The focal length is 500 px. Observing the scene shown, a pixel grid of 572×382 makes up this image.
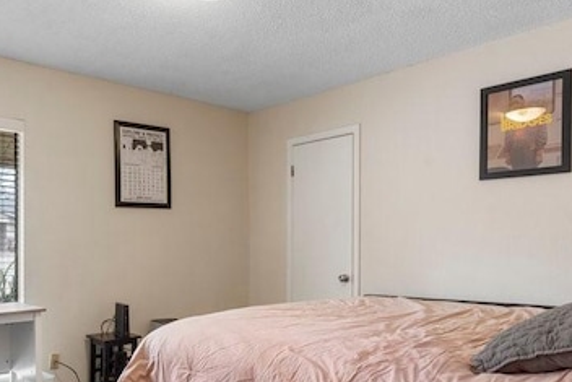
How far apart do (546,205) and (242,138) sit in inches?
100

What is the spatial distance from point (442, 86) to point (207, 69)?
5.18 ft

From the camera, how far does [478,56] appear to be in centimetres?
350

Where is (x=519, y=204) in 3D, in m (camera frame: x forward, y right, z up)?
(3.28, 1.35, -0.10)

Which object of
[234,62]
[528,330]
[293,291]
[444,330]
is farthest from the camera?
[293,291]

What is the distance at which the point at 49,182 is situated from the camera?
3.33 meters

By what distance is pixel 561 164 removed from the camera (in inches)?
124

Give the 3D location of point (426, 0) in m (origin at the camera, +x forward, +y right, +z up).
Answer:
(2.82, 0.67, 0.94)

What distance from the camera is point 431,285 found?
11.7 ft

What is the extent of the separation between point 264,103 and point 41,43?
202cm

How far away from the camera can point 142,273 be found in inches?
152

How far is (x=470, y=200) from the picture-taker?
3464 mm

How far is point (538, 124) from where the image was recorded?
325cm

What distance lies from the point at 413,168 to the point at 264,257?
1582 millimetres

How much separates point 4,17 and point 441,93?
2734mm

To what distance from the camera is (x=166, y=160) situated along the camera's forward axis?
4.08 m

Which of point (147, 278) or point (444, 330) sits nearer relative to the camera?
point (444, 330)

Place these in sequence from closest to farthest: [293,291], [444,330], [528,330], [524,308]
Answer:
1. [528,330]
2. [444,330]
3. [524,308]
4. [293,291]

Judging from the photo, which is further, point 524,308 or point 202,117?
point 202,117

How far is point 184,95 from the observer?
166 inches

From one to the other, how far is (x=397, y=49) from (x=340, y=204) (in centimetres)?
120

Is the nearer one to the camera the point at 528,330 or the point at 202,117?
the point at 528,330

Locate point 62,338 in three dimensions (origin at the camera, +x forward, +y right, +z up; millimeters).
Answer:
(3294, -1600, -1055)
